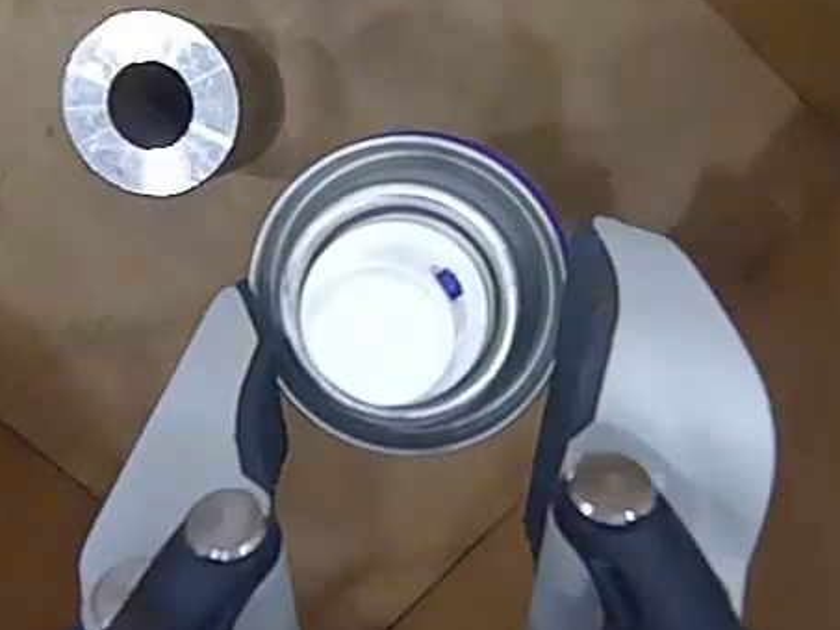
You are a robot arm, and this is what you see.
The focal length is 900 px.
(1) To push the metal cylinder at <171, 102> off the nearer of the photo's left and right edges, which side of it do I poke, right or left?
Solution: right
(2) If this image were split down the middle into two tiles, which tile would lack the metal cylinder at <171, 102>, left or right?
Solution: right
